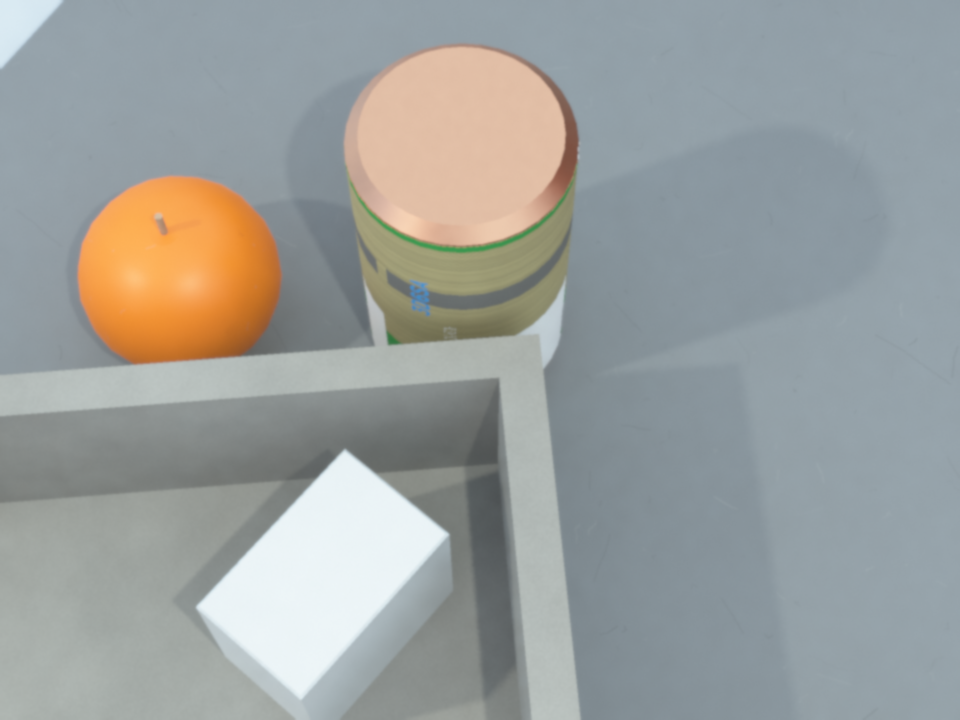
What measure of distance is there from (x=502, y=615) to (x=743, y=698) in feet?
0.262

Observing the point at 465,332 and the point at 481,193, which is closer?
the point at 481,193

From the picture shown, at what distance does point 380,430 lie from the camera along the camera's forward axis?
0.508 meters

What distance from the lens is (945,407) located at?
55.5 centimetres

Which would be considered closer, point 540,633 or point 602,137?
point 540,633

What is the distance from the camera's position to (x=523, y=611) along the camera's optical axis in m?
0.450

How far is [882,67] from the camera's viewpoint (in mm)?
610

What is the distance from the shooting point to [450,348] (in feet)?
1.582

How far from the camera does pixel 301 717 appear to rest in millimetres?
492

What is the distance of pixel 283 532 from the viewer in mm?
472

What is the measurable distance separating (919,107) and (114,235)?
0.295 m

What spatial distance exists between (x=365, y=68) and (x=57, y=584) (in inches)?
8.65

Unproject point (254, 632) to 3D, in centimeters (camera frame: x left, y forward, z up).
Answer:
(6.3, 46.0, -7.6)

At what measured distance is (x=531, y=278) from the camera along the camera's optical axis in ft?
1.576

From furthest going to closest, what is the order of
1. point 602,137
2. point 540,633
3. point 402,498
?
1. point 602,137
2. point 402,498
3. point 540,633

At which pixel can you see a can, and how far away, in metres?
(463, 197), 0.449 metres

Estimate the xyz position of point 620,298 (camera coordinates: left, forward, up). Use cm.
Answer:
(-4.9, 57.2, 2.1)

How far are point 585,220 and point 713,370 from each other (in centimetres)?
7.2
